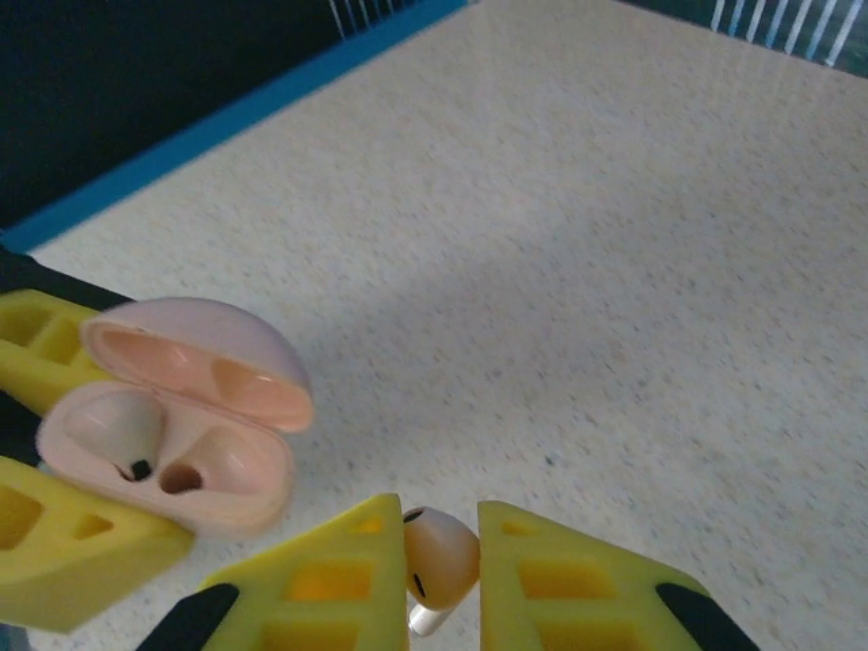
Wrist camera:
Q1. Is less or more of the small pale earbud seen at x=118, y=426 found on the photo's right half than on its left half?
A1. less

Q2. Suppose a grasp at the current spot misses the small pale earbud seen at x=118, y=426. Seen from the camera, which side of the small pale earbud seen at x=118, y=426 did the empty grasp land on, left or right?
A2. right

